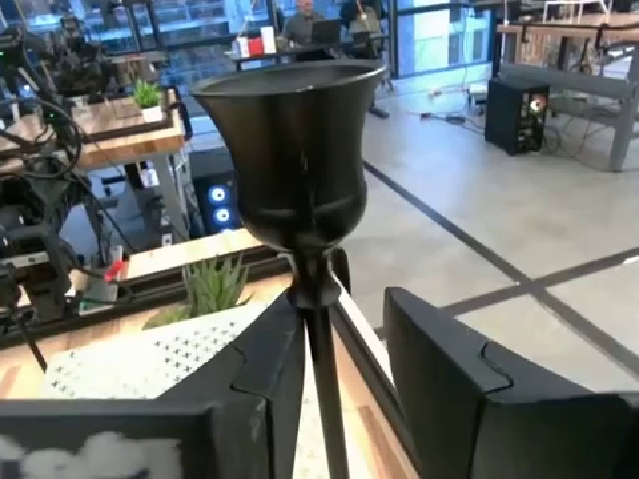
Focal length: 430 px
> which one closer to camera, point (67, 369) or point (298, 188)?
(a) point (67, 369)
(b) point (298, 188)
b
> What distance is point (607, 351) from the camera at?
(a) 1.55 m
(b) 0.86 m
a
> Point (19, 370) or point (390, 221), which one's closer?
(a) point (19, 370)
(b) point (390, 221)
a
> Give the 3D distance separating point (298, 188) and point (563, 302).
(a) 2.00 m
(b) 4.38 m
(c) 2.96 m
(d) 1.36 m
a
